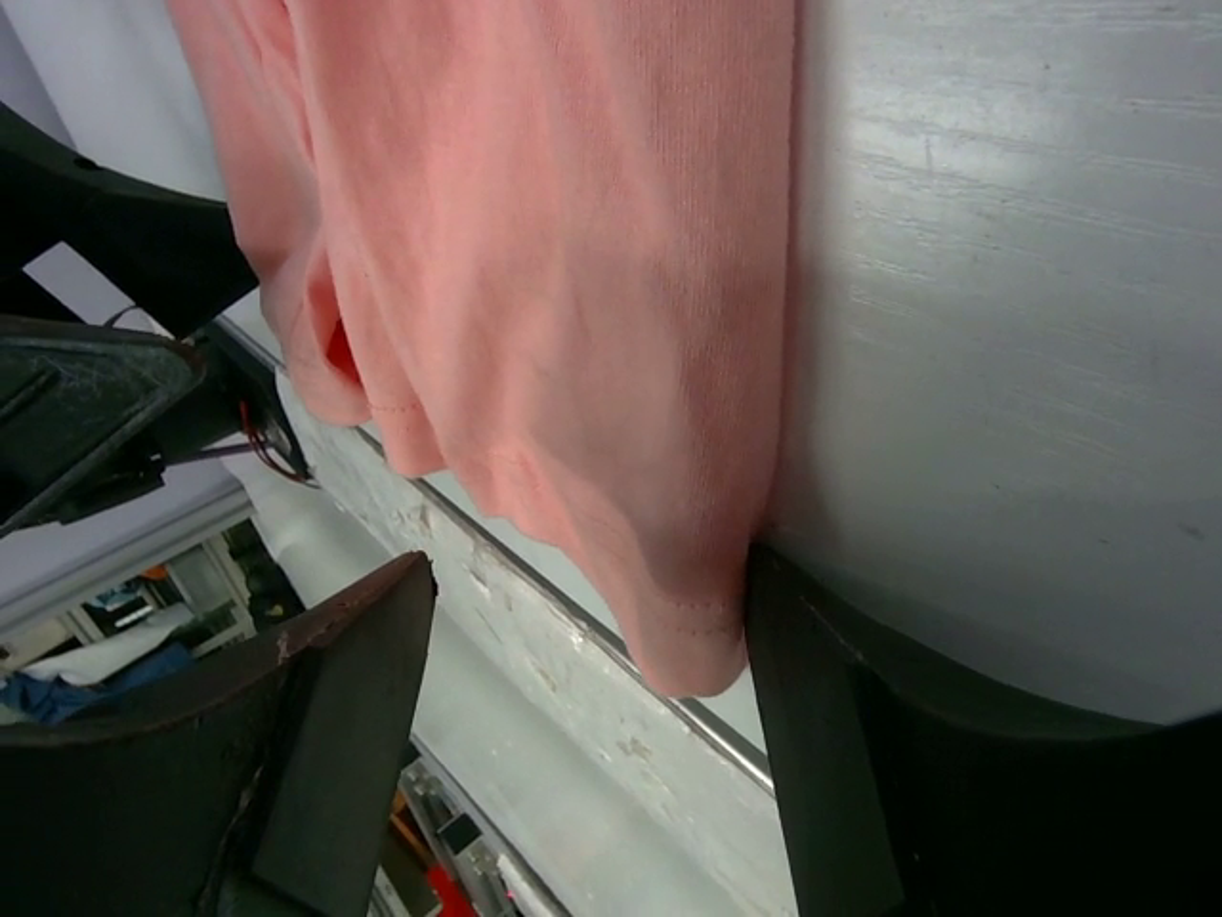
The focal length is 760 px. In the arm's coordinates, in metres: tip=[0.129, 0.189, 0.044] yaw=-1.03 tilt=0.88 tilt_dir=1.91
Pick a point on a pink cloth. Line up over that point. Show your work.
Pink cloth: at (510, 209)
Spot straight below the gripper: (612, 546)
Gap right in the image ~ -0.034 m
Gap up in the image ~ 0.058 m
Image right, in the arm's axes = (cos(yaw), sin(yaw)) = (cos(-1.03), sin(-1.03)) = (0.515, -0.857)
Image up, in the arm's axes = (-sin(yaw), cos(yaw)) = (0.857, 0.515)
Move = gap right * image right + gap up * image up = -0.034 * (0.515, -0.857) + 0.058 * (0.857, 0.515) = (0.032, 0.059) m
Target = tip + move = (0.129, 0.189) + (0.032, 0.059) = (0.161, 0.248) m
Length of the move = sqrt(0.032**2 + 0.059**2) = 0.067 m
Lined up to begin with (within 0.02 m)? 0.067 >= 0.02, so no
